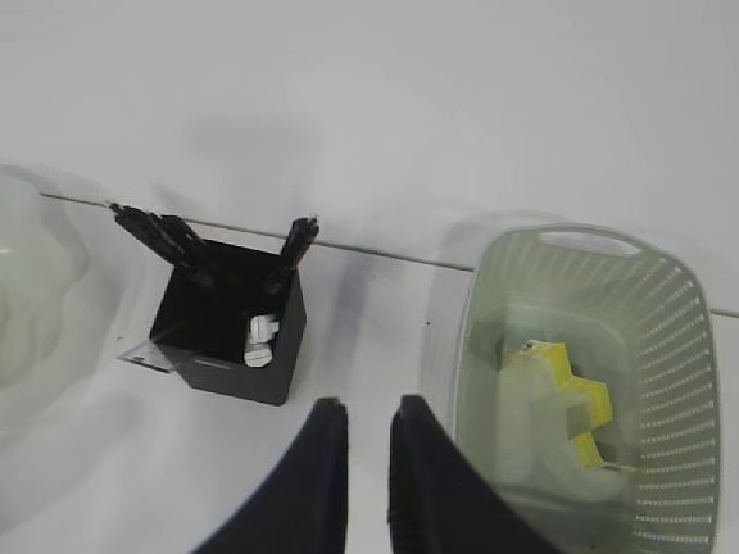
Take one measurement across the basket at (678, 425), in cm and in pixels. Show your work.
True size: about 16.8 cm
Opposite edges: (454, 405), (719, 405)
Size in the image = 719 - 454 = 265 px
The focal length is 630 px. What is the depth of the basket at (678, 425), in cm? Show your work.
Distance = focal length * true size / size in the image = 630 * 16.8 / 265 = 39.9 cm
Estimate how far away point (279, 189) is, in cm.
53.8
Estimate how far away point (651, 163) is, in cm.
55.7
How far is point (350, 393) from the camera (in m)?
0.470
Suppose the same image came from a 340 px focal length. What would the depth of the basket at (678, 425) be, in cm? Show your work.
Distance = focal length * true size / size in the image = 340 * 16.8 / 265 = 21.6 cm
